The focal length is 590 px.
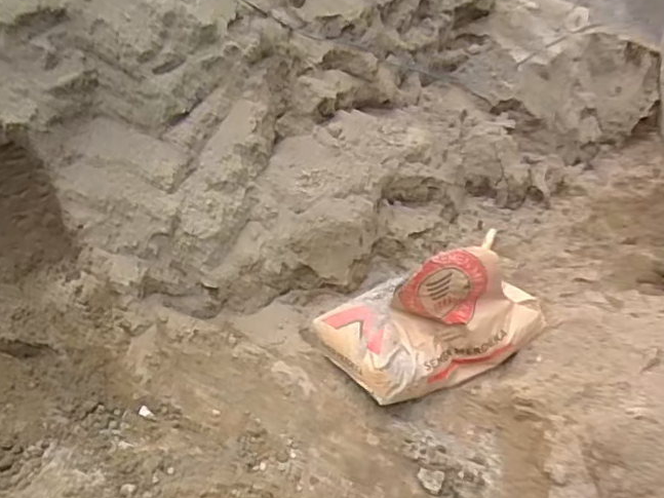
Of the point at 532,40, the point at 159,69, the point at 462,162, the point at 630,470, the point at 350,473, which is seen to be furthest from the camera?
the point at 532,40

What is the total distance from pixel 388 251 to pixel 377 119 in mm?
459

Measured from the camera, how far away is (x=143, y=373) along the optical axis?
1605 millimetres

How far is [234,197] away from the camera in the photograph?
1.70m

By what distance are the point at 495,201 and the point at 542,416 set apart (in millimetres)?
932

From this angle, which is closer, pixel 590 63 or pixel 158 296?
pixel 158 296

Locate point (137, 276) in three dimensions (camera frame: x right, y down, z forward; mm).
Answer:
(-547, 78, 1636)

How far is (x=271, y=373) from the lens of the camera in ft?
5.51

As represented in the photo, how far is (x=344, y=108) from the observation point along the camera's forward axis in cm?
201.9

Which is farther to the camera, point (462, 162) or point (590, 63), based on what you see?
point (590, 63)

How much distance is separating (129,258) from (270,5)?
856mm

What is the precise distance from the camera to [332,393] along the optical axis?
5.281 feet

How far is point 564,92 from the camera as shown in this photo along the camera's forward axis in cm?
240.5

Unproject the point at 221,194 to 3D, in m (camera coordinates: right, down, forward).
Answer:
(-0.317, -0.155, 1.680)

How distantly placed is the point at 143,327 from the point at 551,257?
1374mm

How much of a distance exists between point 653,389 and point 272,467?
2.838ft

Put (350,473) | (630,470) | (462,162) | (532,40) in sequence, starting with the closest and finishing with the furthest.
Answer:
1. (630,470)
2. (350,473)
3. (462,162)
4. (532,40)

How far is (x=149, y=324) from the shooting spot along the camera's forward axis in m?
1.66

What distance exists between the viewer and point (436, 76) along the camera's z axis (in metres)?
2.27

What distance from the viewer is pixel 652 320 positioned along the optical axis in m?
1.68

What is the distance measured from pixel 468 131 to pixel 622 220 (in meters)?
0.65

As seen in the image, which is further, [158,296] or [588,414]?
[158,296]

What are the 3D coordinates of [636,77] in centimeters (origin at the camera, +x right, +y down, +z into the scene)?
(124.6, -70.3, 252.7)
